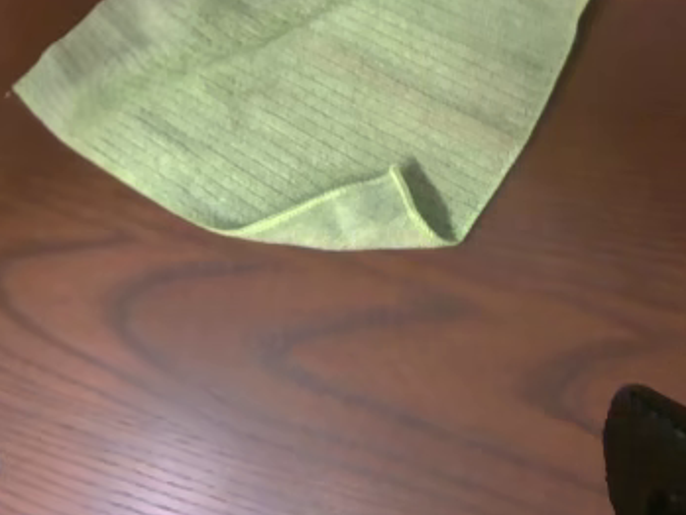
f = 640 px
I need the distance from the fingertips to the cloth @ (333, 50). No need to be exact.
31 centimeters
